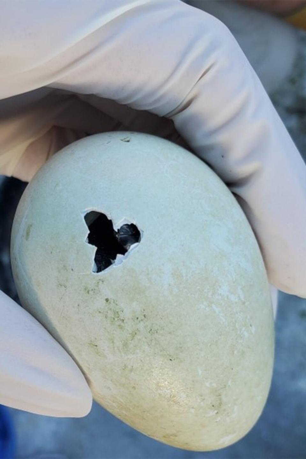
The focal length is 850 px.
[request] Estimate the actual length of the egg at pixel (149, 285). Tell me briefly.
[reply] The actual length of the egg at pixel (149, 285) is close to 7.1 centimetres.
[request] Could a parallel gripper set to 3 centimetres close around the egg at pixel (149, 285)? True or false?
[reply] False.
